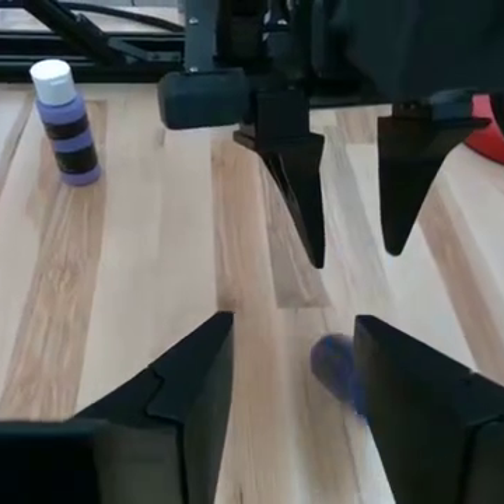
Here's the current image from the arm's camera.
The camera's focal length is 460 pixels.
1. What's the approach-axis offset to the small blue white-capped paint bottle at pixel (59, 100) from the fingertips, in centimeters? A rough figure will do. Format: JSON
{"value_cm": 25}
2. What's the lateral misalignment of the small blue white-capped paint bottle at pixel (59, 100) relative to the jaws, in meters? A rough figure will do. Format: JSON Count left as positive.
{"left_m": 0.15}
